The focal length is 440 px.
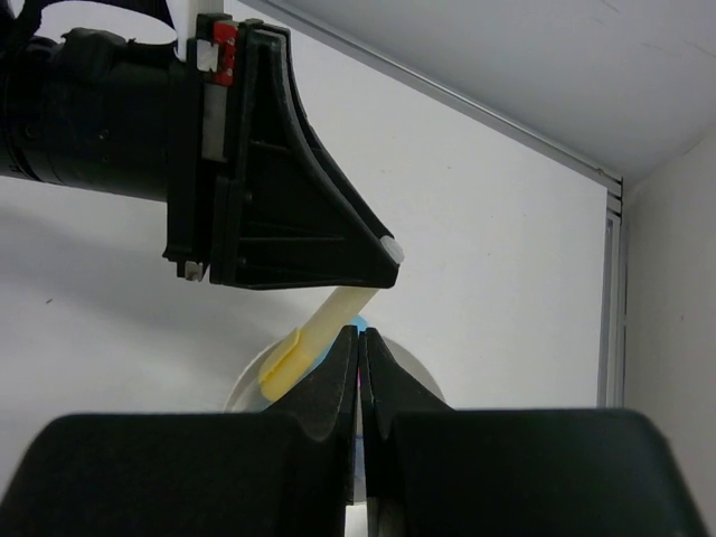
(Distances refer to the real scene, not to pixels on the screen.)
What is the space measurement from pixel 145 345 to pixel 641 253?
0.581 meters

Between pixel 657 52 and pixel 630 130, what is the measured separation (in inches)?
4.20

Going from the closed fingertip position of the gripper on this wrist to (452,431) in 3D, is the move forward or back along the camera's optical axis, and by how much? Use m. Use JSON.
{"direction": "back", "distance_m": 0.116}

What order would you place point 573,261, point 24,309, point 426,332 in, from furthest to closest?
point 573,261 > point 426,332 > point 24,309

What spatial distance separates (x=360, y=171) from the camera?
464 millimetres

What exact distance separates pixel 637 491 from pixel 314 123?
48.1 centimetres

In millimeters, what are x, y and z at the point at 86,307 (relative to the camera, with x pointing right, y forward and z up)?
(-213, 332, -25)

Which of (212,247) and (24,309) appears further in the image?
(24,309)

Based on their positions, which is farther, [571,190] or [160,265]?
[571,190]

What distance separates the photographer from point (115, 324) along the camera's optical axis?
334 millimetres

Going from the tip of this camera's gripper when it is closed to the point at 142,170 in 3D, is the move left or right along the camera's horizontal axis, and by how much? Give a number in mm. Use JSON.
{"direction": "left", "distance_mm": 83}

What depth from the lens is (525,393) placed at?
0.420 m

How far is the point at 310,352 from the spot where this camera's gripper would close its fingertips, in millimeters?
103

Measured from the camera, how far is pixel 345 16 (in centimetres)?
55.5

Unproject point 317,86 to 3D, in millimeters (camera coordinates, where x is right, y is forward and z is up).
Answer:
(-55, 493, 211)

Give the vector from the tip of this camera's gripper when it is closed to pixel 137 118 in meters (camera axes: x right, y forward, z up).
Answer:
(-0.081, 0.010, 0.079)

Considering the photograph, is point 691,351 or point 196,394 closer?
point 196,394

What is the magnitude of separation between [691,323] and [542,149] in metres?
0.277

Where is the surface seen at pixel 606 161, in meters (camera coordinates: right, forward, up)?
(0.344, 0.623, 0.160)

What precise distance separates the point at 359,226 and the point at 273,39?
82 millimetres

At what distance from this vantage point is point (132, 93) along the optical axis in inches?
6.25

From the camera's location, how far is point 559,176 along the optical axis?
0.560 meters

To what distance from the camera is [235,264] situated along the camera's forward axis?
182 mm

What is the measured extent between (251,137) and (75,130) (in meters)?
0.064

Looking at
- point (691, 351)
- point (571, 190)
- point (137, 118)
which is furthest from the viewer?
point (571, 190)

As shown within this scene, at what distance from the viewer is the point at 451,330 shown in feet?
1.386

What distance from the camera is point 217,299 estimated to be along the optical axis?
1.198 feet
